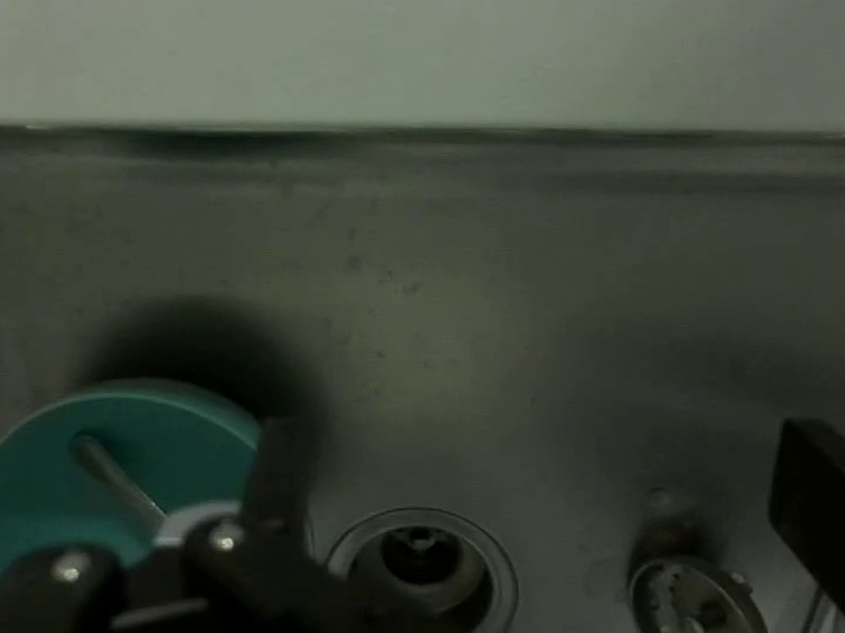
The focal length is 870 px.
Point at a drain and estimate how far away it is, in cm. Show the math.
Location: (417, 549)
Endpoints: (355, 525), (517, 601)
Span in pixels = √((517 − 355)² + (601 − 525)²) = 179 px
Physical span ≈ 10.6 cm
Depth = focal length × physical span ÷ span in pixels = 870 × 10.6 ÷ 179 = 51.5 cm
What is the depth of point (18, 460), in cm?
45.4
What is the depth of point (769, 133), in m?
0.252
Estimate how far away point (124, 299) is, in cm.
45.2
